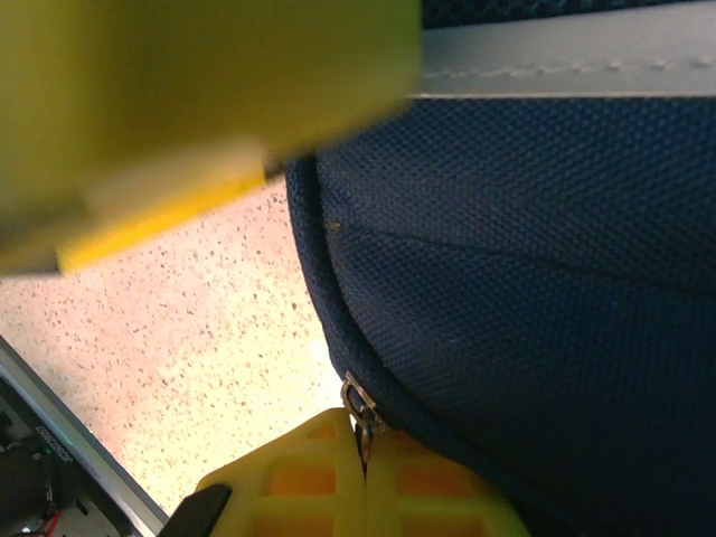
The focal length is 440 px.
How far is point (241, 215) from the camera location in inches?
10.22

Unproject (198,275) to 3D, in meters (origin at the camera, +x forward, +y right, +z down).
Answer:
(0.278, -0.102, 0.002)

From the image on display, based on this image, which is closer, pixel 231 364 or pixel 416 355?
pixel 416 355

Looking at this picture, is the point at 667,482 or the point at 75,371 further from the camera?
the point at 75,371

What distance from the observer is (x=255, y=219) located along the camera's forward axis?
0.838 feet

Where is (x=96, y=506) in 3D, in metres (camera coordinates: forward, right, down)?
(0.336, -0.204, 0.181)

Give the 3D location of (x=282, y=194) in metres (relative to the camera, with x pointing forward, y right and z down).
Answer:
(0.246, -0.043, -0.044)

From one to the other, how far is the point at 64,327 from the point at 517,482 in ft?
1.25

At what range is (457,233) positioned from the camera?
0.06m

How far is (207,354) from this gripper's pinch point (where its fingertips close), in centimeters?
21.2

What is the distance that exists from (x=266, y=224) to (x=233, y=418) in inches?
4.91

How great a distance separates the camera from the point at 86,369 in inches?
13.20

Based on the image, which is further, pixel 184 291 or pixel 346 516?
pixel 184 291

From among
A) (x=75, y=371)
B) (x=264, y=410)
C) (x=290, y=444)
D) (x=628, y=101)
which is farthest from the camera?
(x=75, y=371)

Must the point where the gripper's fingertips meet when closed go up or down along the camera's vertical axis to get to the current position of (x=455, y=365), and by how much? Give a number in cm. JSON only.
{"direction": "up", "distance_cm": 2.1}

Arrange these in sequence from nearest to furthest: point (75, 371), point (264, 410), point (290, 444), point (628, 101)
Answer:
point (628, 101)
point (290, 444)
point (264, 410)
point (75, 371)

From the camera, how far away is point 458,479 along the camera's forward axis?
6.8 centimetres

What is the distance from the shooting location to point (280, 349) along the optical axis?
0.26 meters

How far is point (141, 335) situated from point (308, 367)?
5.39 inches

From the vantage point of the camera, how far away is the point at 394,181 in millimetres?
61

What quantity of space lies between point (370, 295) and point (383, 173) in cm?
1.8

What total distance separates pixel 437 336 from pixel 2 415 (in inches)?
18.36

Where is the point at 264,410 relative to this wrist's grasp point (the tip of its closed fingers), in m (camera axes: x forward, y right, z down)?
(0.170, -0.059, 0.048)

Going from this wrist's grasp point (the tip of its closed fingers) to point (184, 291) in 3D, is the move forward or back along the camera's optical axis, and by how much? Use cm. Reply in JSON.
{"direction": "forward", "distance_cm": 19.1}

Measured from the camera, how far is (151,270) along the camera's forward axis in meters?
0.30

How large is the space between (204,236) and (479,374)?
9.57 inches

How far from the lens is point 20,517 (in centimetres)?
32.9
